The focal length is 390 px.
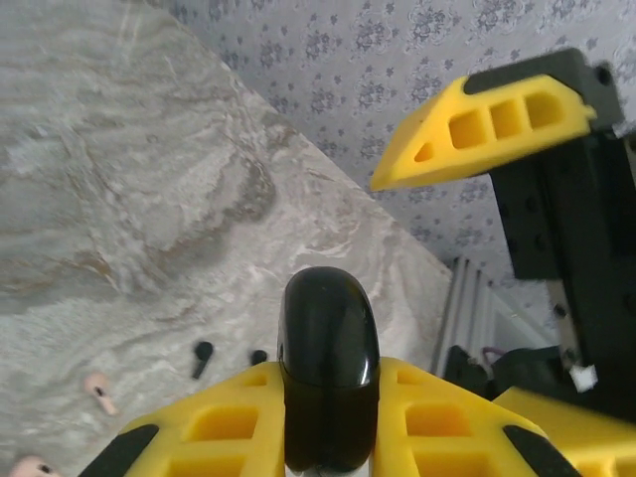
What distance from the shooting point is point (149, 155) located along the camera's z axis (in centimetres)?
42.9

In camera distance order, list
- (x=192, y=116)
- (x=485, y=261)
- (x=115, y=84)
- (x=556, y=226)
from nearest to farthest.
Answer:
(x=556, y=226), (x=115, y=84), (x=192, y=116), (x=485, y=261)

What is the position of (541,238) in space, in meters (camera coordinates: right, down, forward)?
(0.093, 0.000, 0.164)

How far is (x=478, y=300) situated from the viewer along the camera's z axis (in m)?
0.651

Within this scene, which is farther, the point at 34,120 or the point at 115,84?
the point at 115,84

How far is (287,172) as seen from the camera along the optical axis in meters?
0.552

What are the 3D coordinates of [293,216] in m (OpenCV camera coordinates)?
(-0.038, -0.030, 0.508)

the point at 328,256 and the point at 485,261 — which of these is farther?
the point at 485,261

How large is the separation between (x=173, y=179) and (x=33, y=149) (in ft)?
0.417

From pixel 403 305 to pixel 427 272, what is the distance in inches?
4.07

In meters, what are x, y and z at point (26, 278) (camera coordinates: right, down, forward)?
(-0.227, 0.030, 0.295)

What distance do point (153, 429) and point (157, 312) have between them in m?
0.301

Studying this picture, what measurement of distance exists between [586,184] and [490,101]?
5.9 cm

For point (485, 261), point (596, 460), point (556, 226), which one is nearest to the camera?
point (596, 460)

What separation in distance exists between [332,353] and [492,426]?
3.0 cm

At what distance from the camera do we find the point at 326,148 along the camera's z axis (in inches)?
27.76

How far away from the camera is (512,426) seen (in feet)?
0.201

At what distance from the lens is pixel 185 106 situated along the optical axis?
1.664ft

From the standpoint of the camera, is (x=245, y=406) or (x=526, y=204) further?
(x=526, y=204)

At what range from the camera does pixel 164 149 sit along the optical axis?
44.6 centimetres

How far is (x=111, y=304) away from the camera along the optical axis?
320mm

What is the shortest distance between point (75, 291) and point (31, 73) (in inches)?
10.05

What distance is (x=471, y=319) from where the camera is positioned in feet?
1.998
